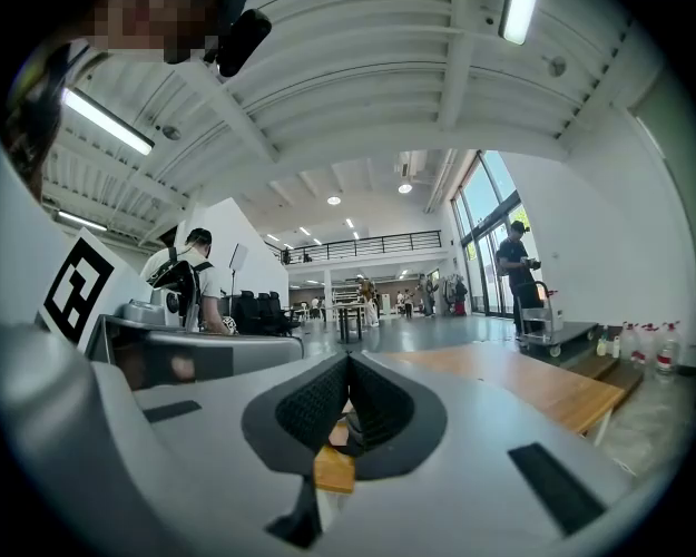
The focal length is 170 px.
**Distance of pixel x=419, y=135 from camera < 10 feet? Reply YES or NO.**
YES

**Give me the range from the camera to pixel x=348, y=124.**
4.5 feet

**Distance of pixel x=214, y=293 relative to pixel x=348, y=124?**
6.7 feet

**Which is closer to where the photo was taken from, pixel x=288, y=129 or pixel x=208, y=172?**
pixel x=288, y=129

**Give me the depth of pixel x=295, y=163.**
5.3 feet

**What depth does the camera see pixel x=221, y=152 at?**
4.8 feet

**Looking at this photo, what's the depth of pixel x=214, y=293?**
3.5 feet

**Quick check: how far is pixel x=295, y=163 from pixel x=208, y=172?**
4.6 feet

